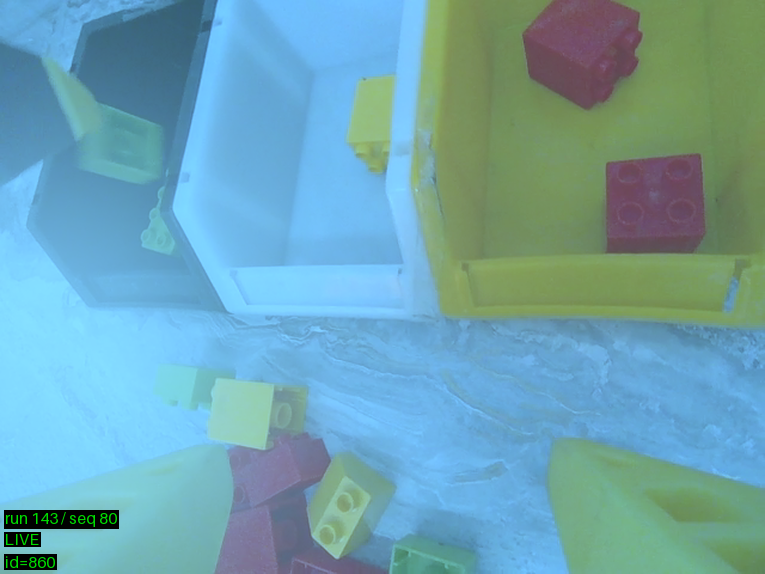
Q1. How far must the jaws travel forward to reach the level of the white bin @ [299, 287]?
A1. 13.7cm

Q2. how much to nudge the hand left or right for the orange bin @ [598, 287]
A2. 7.8cm right

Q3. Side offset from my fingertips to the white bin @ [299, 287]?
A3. 4.2cm left

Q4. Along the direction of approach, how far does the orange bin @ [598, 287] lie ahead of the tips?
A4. 8.5cm

